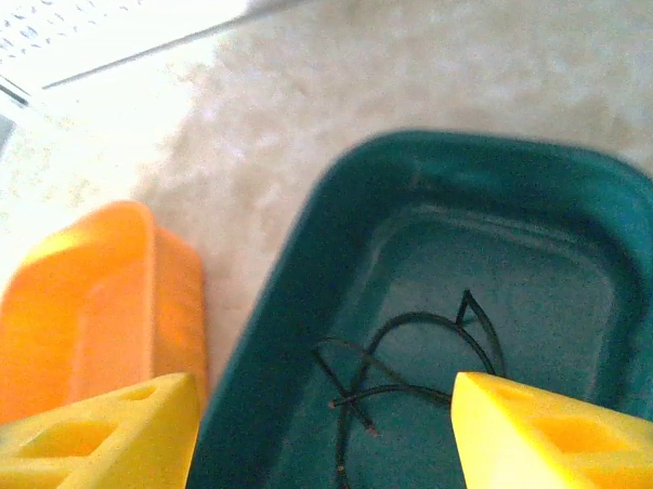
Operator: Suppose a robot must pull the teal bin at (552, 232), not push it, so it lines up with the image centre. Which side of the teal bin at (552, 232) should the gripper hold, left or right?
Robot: left
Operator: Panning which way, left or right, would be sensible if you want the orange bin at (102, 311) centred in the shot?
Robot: left
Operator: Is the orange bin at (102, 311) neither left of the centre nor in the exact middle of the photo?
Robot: no
